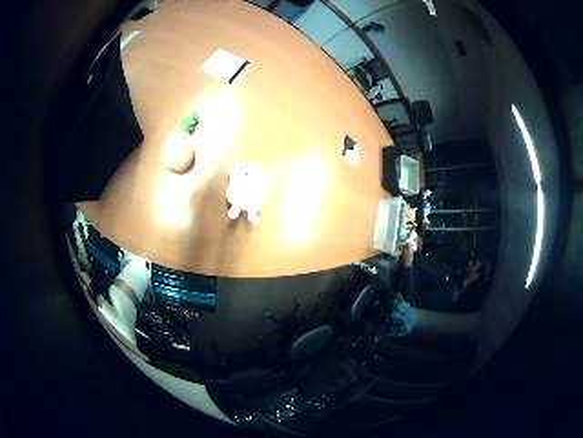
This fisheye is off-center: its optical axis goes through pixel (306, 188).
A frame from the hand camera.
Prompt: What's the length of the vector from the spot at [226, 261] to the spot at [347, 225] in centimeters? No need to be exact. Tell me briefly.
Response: 62 centimeters

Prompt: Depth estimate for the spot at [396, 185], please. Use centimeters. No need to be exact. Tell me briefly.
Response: It's 99 centimeters away.

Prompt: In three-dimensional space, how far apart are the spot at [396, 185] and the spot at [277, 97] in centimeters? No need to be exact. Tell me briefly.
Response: Somewhere around 105 centimeters.

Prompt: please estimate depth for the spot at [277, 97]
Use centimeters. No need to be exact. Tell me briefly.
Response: Estimated at 50 centimeters.

